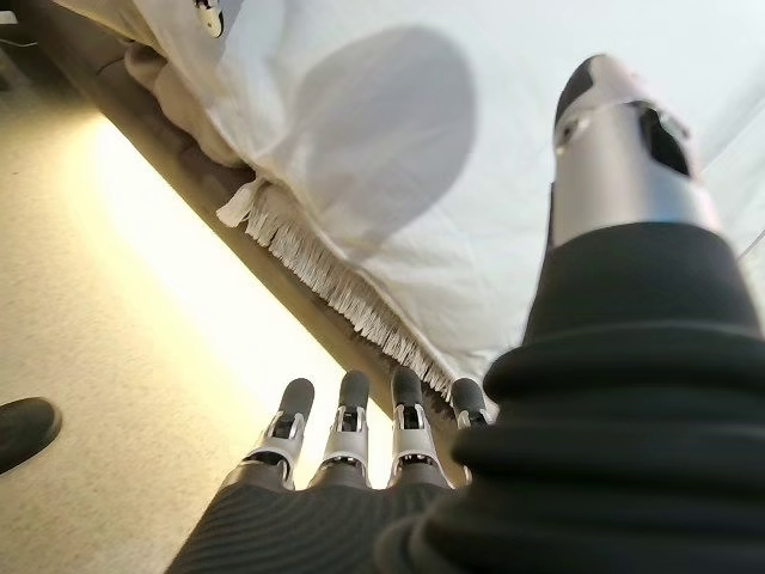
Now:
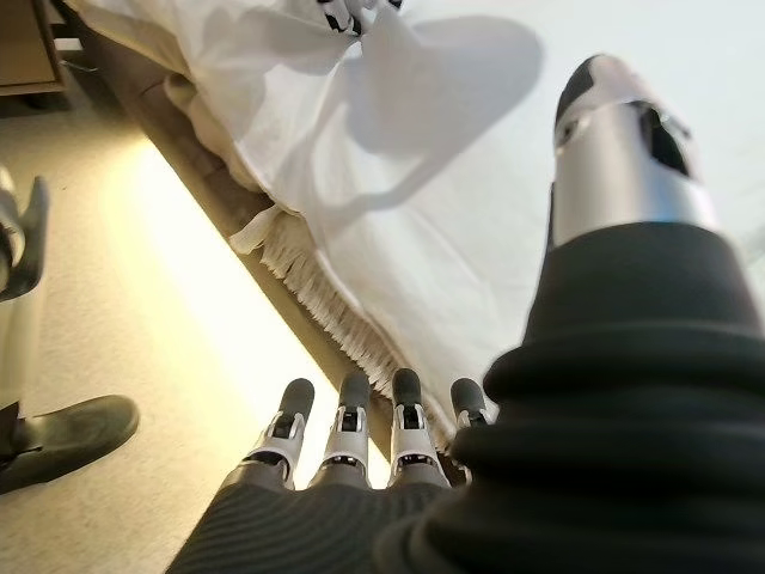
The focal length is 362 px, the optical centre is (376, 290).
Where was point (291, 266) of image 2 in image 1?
[275, 233]
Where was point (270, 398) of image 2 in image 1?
[261, 366]
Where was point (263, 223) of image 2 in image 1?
[248, 196]
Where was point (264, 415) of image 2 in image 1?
[257, 382]
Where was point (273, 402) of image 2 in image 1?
[264, 369]
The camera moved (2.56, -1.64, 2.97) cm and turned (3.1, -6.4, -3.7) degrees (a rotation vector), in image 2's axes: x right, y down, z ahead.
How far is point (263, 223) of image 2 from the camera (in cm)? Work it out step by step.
Same point in image 1: (248, 196)
Lens distortion: small
Corrected for the turn = (248, 196) rotated by (-3.1, 6.4, 3.7) degrees = (299, 213)
Shift in x = 299 − 263 = 36 px
Pixels from centre = 299 − 376 = -77 px
Depth = (focal length × move right − pixels from centre × move ahead) / shift = (362 × 2.56 − (-77) × 2.97) / 36 = (926.72 − (-228.69)) / 36 = 1155.41 / 36 = 32.1 cm
